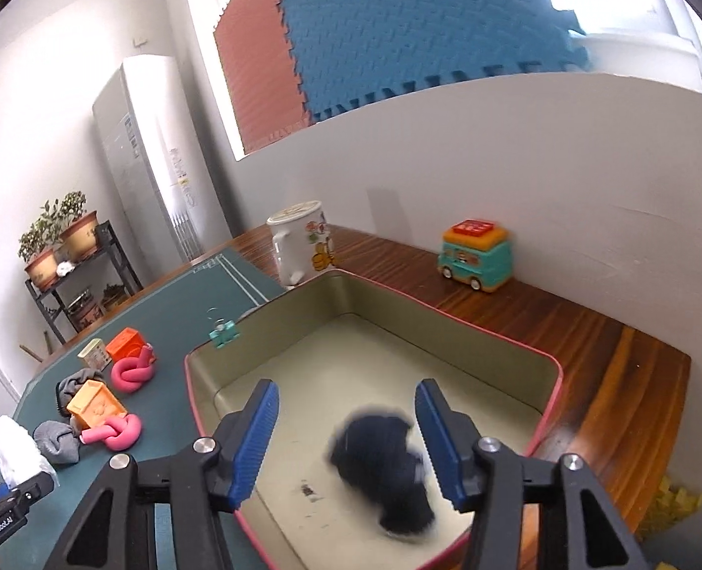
Camera distance of the white mug seen at 299,246 (inches)? Leave out the unit. Answer: 16.3
farther from camera: the teal binder clip seen at 224,335 than the toy bus seen at 476,256? (yes/no) Answer: no
Distance from the white mug seen at 299,246 to the teal binder clip seen at 224,335 (inches)? Leave out the unit. Answer: 7.4
Which sits in front relative to the camera, the spot at 247,255 or the spot at 421,406? Answer: spot at 421,406
Order the spot at 126,132 and the spot at 359,406 by distance to the camera: which is closest? Answer: spot at 359,406
From where this photo was taken, how far away is the spot at 307,440 (inches)? Leave out the unit. Answer: 8.0
How far from the camera would you say the spot at 596,382 is (inches)? Leave out the unit. Answer: 6.7
Between the spot at 126,132 and the toy bus seen at 476,256, how far is it (inches)? Leave out the unit. Answer: 61.1
